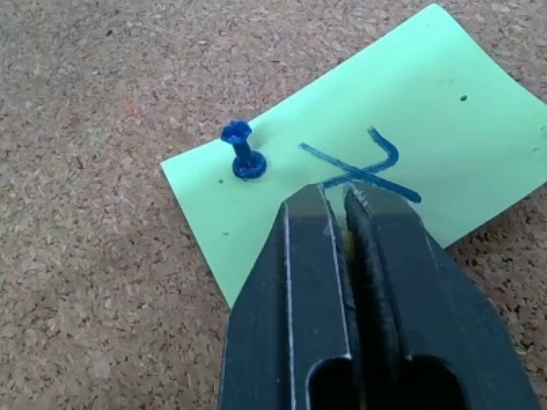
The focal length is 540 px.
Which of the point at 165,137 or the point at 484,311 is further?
the point at 165,137

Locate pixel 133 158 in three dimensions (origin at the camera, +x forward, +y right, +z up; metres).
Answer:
(0.126, -0.033, 0.011)

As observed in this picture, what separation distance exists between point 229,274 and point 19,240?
0.049 metres

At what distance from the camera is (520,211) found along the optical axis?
106 millimetres

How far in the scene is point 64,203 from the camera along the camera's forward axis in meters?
0.121

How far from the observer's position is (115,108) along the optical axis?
0.445 ft

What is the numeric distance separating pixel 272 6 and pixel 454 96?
0.199 ft

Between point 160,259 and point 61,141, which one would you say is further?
point 61,141

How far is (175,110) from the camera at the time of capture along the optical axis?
5.23 inches

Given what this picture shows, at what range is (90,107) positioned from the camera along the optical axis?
0.450 ft

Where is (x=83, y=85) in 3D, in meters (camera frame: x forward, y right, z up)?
(0.142, -0.051, 0.032)

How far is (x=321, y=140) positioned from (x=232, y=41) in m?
0.044

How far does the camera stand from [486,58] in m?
0.125

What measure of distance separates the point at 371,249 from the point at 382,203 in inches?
0.60

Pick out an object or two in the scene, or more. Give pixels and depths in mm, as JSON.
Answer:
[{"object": "green note", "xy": [389, 144], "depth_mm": 116}]

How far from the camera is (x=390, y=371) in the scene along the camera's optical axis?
0.061m

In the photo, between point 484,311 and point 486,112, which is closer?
point 484,311

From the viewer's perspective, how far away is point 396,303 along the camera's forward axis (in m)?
0.064
